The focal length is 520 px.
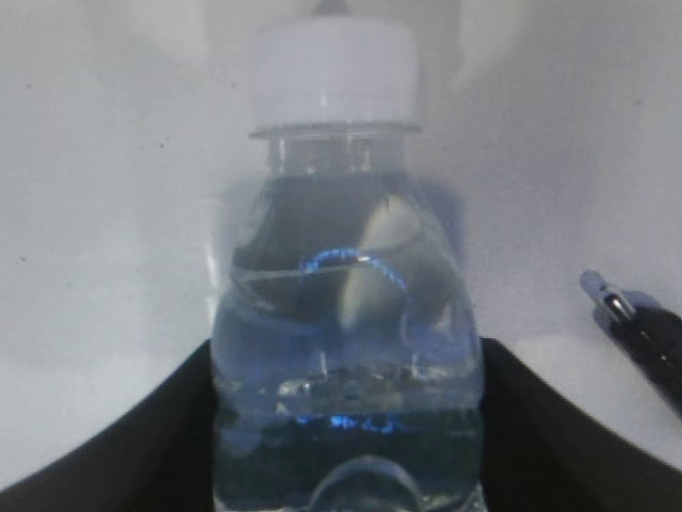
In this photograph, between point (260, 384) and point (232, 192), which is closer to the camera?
point (260, 384)

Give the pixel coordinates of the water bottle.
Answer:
[346, 320]

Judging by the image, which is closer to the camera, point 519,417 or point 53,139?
point 519,417

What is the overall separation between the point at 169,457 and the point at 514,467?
58 mm

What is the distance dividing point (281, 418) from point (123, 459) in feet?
0.081

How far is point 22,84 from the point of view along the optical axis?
0.416 ft

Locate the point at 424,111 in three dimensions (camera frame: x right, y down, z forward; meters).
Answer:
(0.021, -0.032, 0.131)

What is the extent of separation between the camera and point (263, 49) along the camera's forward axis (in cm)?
12.7

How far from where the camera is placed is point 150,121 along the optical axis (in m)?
0.129

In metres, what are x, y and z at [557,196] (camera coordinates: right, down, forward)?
(0.056, -0.011, 0.136)

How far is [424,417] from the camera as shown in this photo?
9.1 cm

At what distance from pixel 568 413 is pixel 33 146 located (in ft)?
0.428

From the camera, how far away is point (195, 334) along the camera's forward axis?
14.0 centimetres

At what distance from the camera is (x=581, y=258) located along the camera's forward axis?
0.458 ft

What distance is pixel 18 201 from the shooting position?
0.433ft

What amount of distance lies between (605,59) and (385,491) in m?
0.112

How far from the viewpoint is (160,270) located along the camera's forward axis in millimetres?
136

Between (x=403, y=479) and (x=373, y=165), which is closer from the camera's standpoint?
(x=403, y=479)
